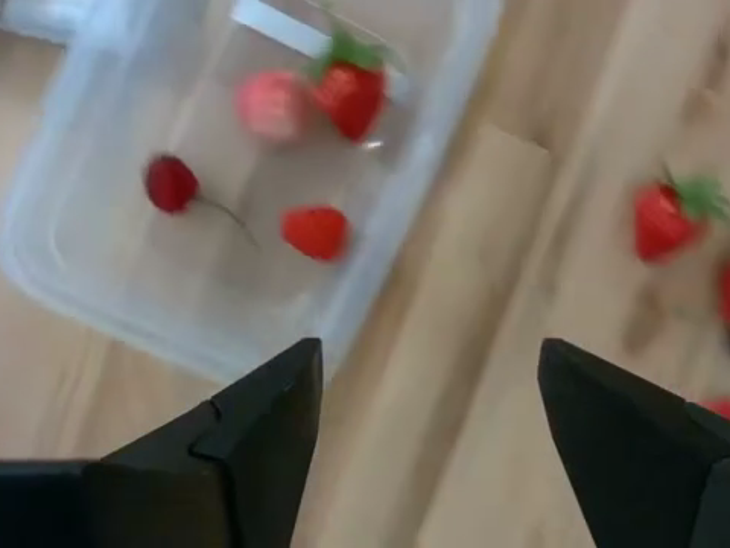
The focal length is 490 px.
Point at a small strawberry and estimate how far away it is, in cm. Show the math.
Pixel: (317, 227)
Opposite edges: (282, 233), (349, 233)
Size in pixels = 349 − 282 = 67 px
Actual size ≈ 2.9 cm
Distance = focal length × actual size ÷ size in pixels = 490 × 2.9 ÷ 67 = 21.2 cm
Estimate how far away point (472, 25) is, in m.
0.23
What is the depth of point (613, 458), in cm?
7.8
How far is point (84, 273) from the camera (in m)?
0.21
